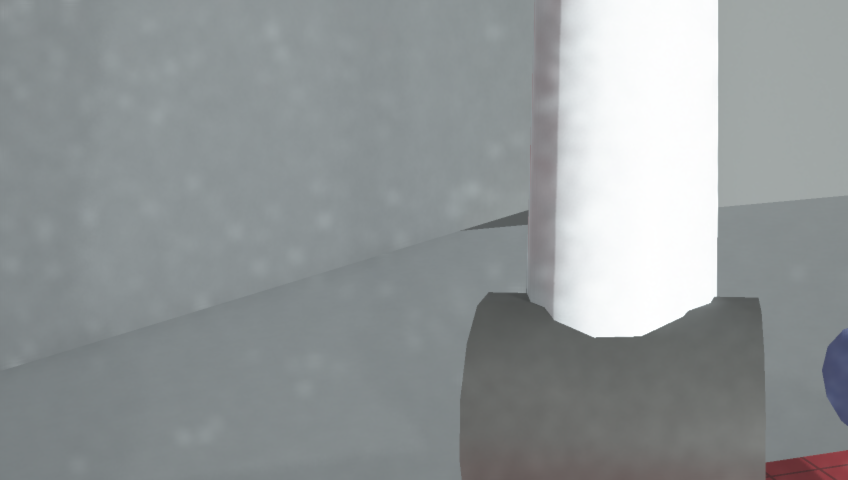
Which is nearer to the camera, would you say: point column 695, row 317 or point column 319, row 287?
point column 695, row 317

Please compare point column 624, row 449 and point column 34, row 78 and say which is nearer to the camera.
point column 624, row 449

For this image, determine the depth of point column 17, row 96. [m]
about 3.02 meters

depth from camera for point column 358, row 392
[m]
about 2.70 meters

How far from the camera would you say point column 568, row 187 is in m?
about 0.31 meters

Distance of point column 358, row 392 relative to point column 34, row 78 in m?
about 1.42 meters

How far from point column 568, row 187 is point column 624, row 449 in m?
about 0.08 meters

